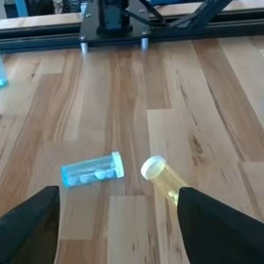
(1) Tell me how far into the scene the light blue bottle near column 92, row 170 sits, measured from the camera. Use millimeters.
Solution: The distance from the camera to the light blue bottle near column 92, row 170 is 324 mm.
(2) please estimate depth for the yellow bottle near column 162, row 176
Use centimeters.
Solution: Along the camera's viewing axis, the yellow bottle near column 162, row 176 is 31.3 cm out.
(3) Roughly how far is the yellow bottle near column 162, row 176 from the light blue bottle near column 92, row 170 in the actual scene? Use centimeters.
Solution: Measured point to point, the yellow bottle near column 162, row 176 and the light blue bottle near column 92, row 170 are 7.2 cm apart.
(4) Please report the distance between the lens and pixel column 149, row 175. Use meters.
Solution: In camera coordinates, pixel column 149, row 175 has a depth of 0.318 m.
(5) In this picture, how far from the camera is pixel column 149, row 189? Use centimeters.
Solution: The depth of pixel column 149, row 189 is 32.1 cm.
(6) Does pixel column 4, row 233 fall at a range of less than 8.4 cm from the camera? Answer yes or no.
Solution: yes
